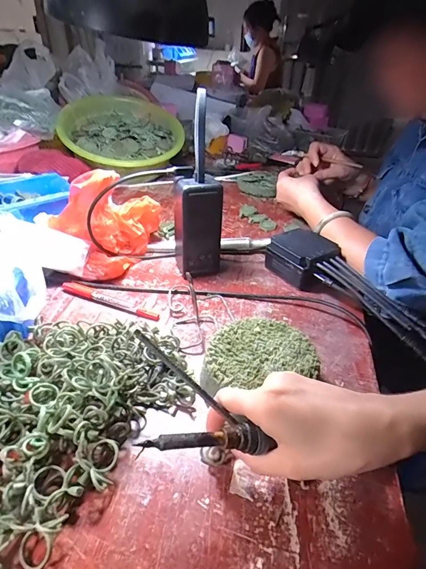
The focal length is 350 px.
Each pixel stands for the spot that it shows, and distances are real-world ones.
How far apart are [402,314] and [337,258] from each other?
0.344 feet

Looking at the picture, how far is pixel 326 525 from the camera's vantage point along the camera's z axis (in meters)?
0.241

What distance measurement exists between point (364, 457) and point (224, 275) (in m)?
0.325

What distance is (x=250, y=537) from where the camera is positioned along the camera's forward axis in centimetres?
23.4

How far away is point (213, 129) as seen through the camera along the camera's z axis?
3.308 ft

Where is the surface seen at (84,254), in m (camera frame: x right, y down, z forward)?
(-0.170, -0.040, 0.461)

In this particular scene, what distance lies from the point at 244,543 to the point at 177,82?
138.2 cm

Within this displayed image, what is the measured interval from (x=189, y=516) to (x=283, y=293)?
296 millimetres

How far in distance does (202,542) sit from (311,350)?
6.82 inches

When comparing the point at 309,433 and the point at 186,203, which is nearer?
the point at 309,433

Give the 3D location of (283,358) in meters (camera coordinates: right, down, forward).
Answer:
(0.062, 0.065, 0.309)

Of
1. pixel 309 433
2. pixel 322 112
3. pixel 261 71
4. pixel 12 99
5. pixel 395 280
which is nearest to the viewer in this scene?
pixel 309 433

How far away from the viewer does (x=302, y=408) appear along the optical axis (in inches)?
8.62

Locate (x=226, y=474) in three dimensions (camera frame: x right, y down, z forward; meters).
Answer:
(0.010, 0.146, 0.268)

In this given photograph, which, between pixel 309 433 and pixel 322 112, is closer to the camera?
pixel 309 433

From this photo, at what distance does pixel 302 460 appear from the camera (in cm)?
21.6

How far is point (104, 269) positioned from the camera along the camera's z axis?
0.458 m

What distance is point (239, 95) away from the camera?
1149 millimetres

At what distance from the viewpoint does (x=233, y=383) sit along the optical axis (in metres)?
0.291

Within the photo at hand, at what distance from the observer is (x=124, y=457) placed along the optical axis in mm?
275

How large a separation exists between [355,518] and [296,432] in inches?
3.65

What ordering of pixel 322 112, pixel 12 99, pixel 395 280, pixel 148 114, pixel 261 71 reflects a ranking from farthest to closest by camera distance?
1. pixel 261 71
2. pixel 322 112
3. pixel 148 114
4. pixel 12 99
5. pixel 395 280

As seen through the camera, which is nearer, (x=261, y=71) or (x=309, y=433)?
(x=309, y=433)
